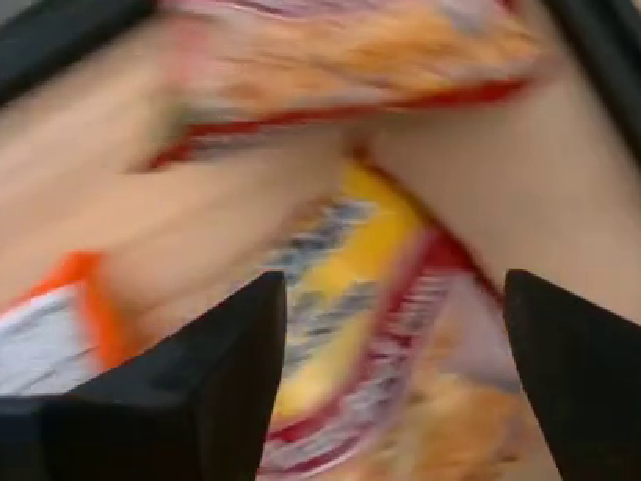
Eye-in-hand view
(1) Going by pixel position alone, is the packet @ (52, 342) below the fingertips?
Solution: Yes
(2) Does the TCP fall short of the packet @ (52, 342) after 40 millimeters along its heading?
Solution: Yes
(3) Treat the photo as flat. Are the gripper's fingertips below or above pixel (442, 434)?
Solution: Above
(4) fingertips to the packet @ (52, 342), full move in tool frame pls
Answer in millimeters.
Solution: Left: 136 millimeters, down: 73 millimeters, forward: 79 millimeters
